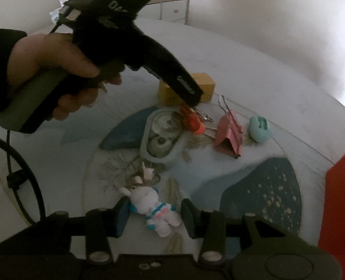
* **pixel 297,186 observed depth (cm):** 18.6
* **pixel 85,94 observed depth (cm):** 14.4
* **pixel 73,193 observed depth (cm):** 15.9
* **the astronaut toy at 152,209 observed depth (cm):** 12.8
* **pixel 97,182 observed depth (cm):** 16.9
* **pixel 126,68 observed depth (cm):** 30.5
